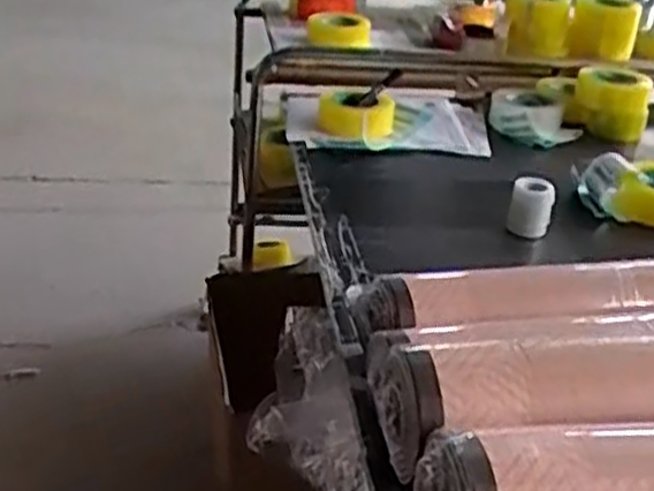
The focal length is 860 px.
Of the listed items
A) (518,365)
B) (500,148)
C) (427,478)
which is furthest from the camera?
(500,148)

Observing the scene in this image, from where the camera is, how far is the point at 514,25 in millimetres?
1755

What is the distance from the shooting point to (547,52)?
1.77m

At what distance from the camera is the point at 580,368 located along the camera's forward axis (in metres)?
0.60

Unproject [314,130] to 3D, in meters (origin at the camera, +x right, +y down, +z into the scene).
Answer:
(-0.020, -0.188, 1.422)

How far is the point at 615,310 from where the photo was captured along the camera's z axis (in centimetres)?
83.9

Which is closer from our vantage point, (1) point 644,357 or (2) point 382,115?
(1) point 644,357

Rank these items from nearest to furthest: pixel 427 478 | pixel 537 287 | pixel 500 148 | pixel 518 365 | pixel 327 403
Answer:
pixel 427 478 < pixel 518 365 < pixel 537 287 < pixel 327 403 < pixel 500 148

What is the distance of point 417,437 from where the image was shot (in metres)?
0.58

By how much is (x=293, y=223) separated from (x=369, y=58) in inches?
21.85

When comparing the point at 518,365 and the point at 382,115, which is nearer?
the point at 518,365

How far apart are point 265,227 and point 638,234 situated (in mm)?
1099

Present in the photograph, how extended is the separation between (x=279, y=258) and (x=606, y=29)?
0.96 metres

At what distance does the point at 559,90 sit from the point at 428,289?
0.86 m

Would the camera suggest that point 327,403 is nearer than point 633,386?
No

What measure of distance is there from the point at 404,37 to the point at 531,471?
5.025ft

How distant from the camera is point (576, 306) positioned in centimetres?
84.9

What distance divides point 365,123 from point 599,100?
1.335 feet

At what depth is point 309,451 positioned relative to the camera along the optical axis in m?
1.21

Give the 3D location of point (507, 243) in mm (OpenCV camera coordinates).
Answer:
(243, -2, 1164)

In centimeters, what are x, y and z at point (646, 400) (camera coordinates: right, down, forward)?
(22.1, 10.7, 59.6)

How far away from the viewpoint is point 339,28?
5.920 feet

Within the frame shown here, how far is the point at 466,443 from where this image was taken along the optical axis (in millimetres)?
505
